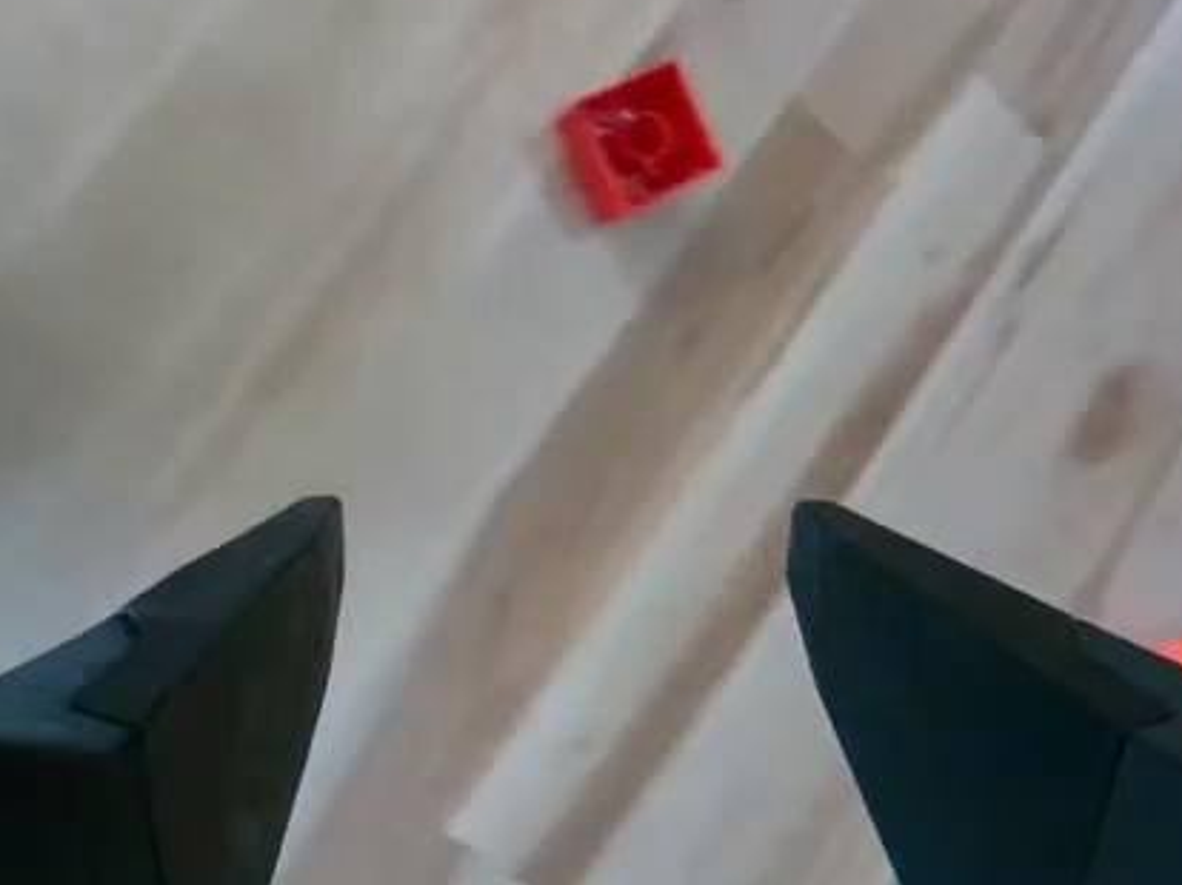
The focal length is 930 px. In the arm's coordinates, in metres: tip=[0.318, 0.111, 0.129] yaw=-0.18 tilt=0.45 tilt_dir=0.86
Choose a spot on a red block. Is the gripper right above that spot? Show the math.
Red block: at (638, 132)
Where the gripper would land: (417, 476)
Gap right in the picture ≈ 0.058 m
Gap up in the picture ≈ 0.091 m
Picture right, in the arm's axes = (cos(yaw), sin(yaw)) = (cos(-0.18), sin(-0.18)) = (0.984, -0.179)
Picture up, in the arm's axes = (-sin(yaw), cos(yaw)) = (0.179, 0.984)
Move = gap right · picture right + gap up · picture up = 0.058 · (0.984, -0.179) + 0.091 · (0.179, 0.984) = (0.073, 0.079) m
Target = tip + move = (0.318, 0.111) + (0.073, 0.079) = (0.391, 0.190) m
Distance to move = √(0.073² + 0.079²) = 0.108 m
Lined up (within 0.02 m)? 0.108 ≥ 0.02, so no
